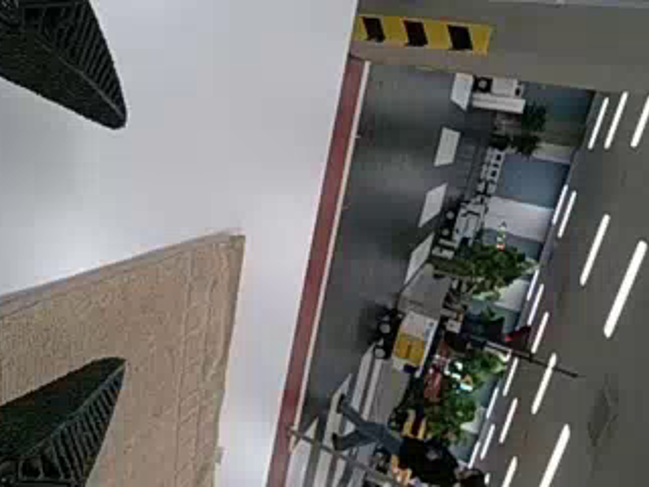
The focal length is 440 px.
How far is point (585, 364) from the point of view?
6.377 meters

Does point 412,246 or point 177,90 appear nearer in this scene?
point 177,90

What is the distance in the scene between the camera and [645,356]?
452.0 cm

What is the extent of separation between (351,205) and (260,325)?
2.960m

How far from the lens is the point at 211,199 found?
1.195 ft

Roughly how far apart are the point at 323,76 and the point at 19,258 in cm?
36.3

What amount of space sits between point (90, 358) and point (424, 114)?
5115 mm

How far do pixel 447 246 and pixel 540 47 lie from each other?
7885 mm

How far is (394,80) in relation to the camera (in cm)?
358.6

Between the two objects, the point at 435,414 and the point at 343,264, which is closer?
the point at 343,264

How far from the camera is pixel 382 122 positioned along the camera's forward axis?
359.6 centimetres

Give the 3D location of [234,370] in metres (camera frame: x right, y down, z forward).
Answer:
(-0.101, 0.142, 0.486)

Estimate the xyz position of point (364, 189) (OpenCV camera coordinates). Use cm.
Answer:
(31.8, -44.1, 362.9)

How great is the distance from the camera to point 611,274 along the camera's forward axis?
255.17 inches

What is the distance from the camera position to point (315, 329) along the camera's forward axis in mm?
3467

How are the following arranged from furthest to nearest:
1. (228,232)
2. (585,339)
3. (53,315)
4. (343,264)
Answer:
(585,339), (343,264), (228,232), (53,315)

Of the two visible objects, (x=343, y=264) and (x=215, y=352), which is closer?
(x=215, y=352)

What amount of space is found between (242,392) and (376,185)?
3.521m

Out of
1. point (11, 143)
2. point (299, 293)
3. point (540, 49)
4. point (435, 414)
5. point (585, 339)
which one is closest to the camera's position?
point (11, 143)

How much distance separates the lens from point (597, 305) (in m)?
6.690

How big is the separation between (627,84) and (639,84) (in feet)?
0.166

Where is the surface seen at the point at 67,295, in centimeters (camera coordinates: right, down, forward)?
(-15.2, 3.1, 25.2)

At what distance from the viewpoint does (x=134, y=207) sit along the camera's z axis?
0.288 m
